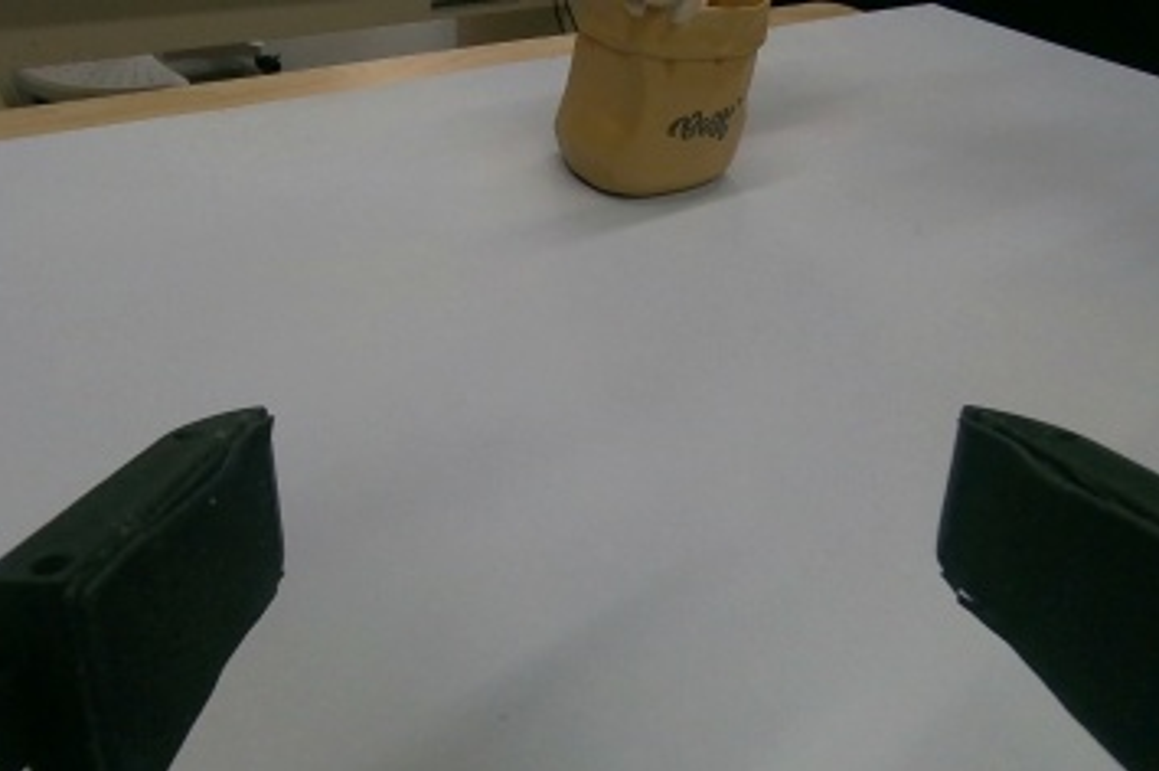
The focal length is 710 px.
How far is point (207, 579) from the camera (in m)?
0.07
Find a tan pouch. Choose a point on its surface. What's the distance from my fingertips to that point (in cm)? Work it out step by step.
Where the fingertips would meet: pixel (593, 439), depth ≈ 11.4 cm
Tan pouch: pixel (654, 102), depth ≈ 28.4 cm
Ahead = object depth - fingertip depth = 28.4 - 11.4 = 17.0 cm
Right of the fingertips ≈ 3.9 cm
Down from the fingertips ≈ -12.4 cm
Distance = √(ahead² + right² + down²) = √(17.0² + 3.9² + (-12.4)²) = 21.4 cm
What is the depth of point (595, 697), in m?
0.15
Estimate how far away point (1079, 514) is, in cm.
6.7
